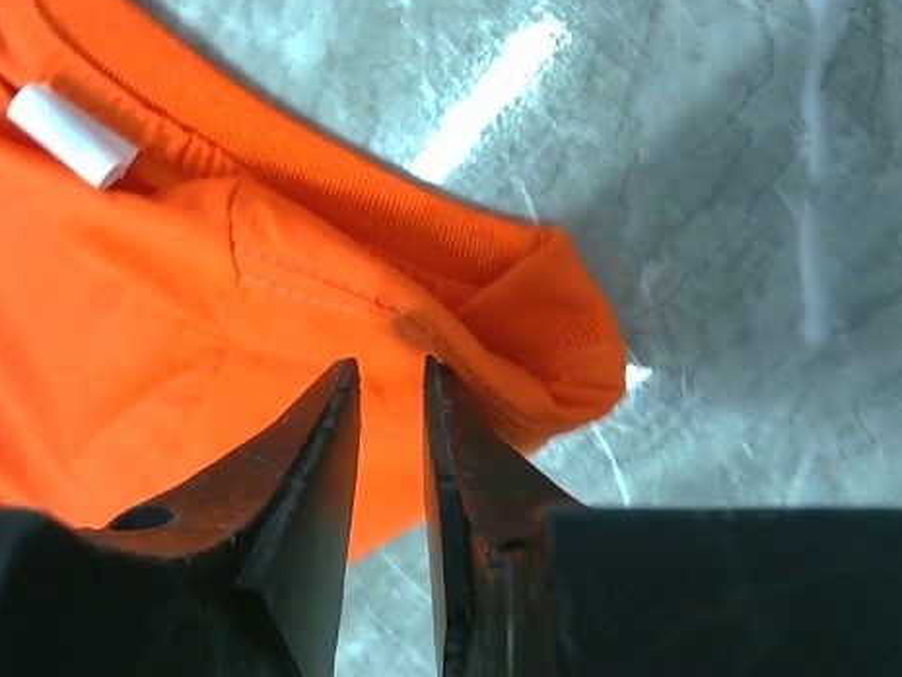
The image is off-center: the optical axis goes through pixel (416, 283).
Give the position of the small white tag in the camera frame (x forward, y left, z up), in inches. 6.4, 2.9, 1.3
